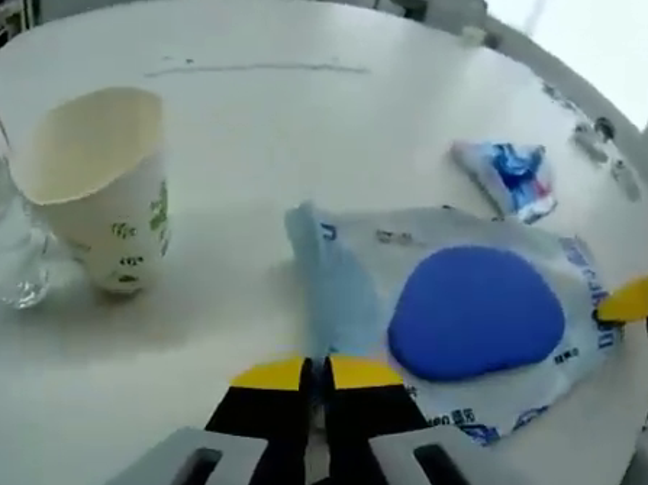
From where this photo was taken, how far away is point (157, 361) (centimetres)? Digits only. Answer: 11.9
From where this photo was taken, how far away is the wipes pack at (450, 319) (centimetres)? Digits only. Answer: 13.7
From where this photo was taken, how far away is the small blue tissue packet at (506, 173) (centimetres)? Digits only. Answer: 24.7
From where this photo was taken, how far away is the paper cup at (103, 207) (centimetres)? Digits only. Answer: 8.0
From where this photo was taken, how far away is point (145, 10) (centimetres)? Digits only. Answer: 44.8
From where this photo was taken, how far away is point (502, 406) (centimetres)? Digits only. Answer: 12.1
